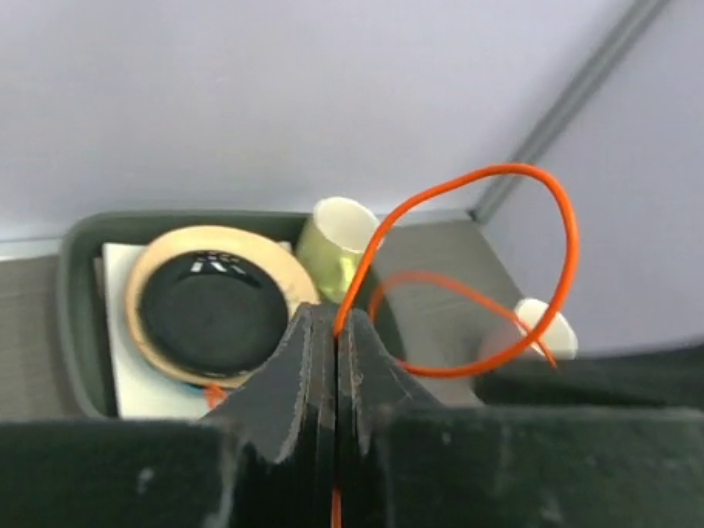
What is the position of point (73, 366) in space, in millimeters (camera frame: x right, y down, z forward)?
(-236, 87, 511)

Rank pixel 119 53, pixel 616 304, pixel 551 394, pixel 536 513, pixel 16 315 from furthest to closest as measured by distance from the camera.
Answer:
pixel 616 304 > pixel 16 315 > pixel 119 53 > pixel 551 394 > pixel 536 513

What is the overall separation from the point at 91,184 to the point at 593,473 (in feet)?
2.18

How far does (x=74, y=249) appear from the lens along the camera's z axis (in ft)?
1.95

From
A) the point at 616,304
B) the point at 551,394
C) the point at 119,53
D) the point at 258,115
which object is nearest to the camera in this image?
the point at 551,394

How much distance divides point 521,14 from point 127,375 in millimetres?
584

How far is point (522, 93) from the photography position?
828 millimetres

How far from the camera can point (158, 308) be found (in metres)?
0.59

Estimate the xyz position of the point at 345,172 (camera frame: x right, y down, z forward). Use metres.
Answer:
(-0.009, -0.122, 0.800)

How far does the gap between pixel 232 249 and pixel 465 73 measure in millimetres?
359

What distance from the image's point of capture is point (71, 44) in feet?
1.63

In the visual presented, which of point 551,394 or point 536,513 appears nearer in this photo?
point 536,513

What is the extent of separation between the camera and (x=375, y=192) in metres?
0.87

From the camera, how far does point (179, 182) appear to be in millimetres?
684

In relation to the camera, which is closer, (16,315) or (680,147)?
(16,315)

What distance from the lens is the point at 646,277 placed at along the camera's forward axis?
80.7cm

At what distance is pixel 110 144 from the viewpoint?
0.60m

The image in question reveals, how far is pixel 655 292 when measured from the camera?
79.7cm

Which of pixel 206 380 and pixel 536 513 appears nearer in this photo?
pixel 536 513

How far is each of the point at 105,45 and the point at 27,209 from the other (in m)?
0.21

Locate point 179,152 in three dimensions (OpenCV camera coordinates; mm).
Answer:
(-185, -120, 645)

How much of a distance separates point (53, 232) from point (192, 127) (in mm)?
194

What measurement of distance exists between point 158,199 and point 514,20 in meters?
0.47
